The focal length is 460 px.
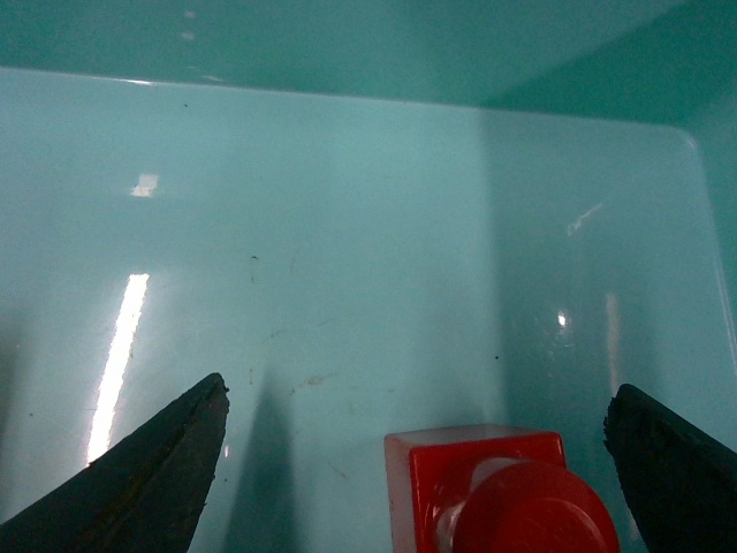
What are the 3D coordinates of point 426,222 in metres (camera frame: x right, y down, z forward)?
(0.016, -0.019, 0.138)

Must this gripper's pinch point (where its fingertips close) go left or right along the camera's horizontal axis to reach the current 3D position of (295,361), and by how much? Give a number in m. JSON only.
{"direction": "left", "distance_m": 0.030}

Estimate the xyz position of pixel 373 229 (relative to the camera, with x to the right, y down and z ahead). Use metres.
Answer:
(0.000, -0.017, 0.135)

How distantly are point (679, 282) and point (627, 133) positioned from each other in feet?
0.170

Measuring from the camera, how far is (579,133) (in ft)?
0.492

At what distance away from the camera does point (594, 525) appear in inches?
2.68

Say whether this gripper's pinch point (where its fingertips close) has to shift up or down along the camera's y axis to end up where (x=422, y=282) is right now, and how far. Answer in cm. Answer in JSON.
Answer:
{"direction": "up", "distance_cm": 2.4}

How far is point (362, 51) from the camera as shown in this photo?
122 millimetres

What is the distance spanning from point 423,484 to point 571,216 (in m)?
0.099

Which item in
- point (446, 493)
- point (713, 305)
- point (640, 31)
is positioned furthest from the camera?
point (713, 305)

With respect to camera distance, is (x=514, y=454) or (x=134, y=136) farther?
(x=134, y=136)

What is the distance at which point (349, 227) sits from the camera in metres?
0.135

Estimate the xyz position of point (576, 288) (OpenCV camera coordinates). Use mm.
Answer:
(60, 0, 138)

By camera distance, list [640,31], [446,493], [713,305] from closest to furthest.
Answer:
1. [446,493]
2. [640,31]
3. [713,305]

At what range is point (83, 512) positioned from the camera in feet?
0.203

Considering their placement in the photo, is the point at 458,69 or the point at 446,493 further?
the point at 458,69

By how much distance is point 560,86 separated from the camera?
0.446 feet

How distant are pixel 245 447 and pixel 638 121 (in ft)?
0.512

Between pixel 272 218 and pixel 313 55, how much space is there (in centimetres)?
4.5

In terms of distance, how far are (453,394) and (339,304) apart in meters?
0.039

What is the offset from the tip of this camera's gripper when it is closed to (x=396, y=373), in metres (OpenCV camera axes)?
(-0.003, 0.000, 0.024)

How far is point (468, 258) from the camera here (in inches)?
5.38

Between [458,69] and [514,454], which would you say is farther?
[458,69]

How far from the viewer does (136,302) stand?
0.401ft

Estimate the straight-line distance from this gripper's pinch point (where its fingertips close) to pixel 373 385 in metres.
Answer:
0.024

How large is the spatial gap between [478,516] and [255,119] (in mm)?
121

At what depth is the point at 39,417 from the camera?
0.369 feet
